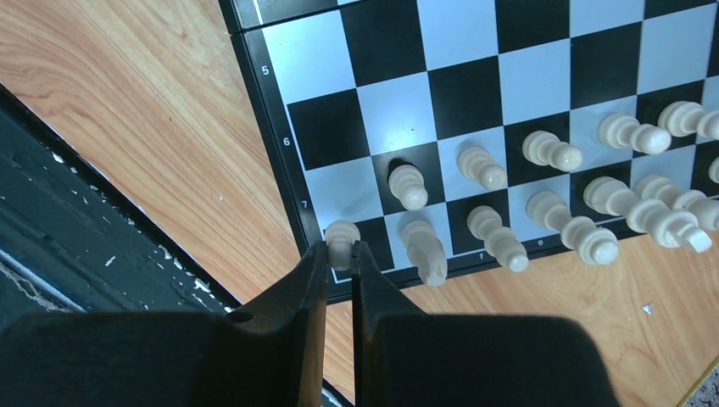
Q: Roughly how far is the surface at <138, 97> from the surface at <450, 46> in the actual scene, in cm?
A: 14.5 cm
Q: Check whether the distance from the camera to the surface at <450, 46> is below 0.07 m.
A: no
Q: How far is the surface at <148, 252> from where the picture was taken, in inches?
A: 7.9 in
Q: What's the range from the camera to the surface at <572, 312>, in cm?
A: 23.4 cm
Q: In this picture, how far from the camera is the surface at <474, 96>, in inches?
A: 6.4 in
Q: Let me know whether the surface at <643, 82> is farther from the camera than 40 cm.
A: no
